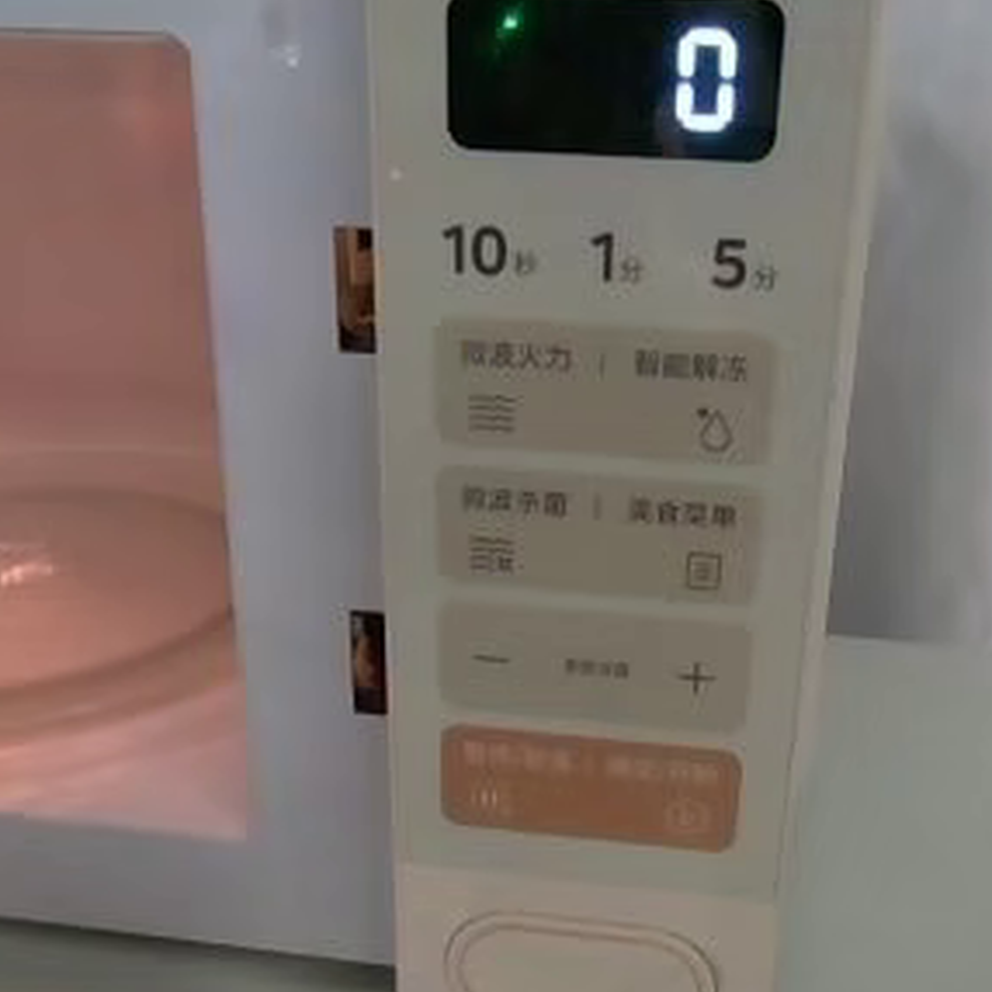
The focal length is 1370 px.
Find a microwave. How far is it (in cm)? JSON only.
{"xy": [157, 362], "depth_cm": 57.1}
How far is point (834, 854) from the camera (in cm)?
40.4
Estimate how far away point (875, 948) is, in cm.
36.6
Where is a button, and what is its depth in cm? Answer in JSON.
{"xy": [528, 969], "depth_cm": 28.9}
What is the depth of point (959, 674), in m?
0.513
